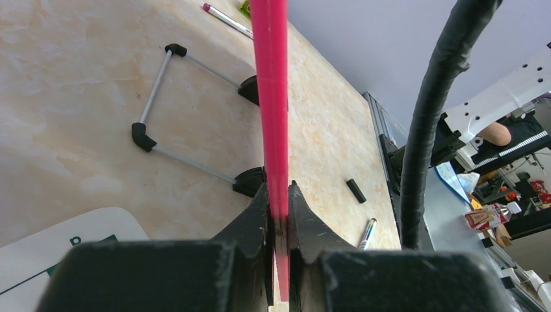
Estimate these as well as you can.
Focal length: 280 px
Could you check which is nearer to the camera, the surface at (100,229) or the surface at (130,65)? The surface at (100,229), it seems.
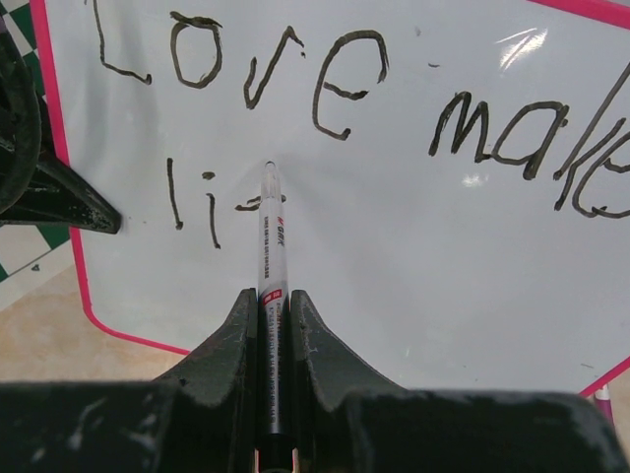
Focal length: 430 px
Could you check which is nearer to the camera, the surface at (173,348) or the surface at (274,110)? The surface at (274,110), it seems.
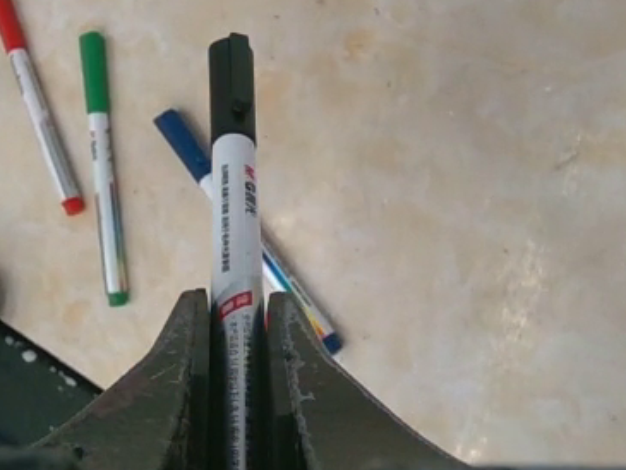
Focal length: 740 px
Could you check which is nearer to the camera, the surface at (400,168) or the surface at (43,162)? The surface at (400,168), it seems.
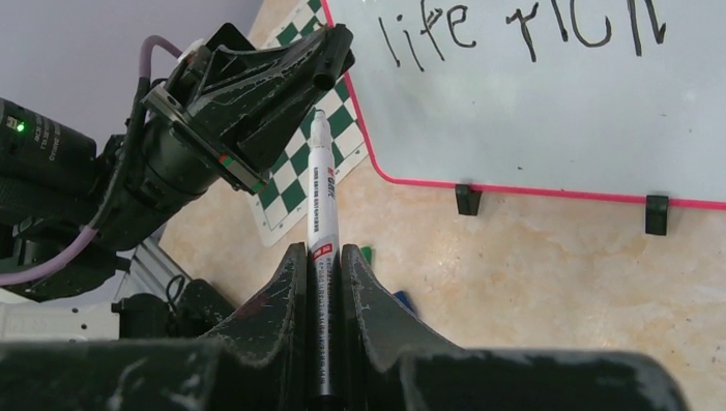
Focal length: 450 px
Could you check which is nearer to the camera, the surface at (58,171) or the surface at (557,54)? The surface at (58,171), it seems.
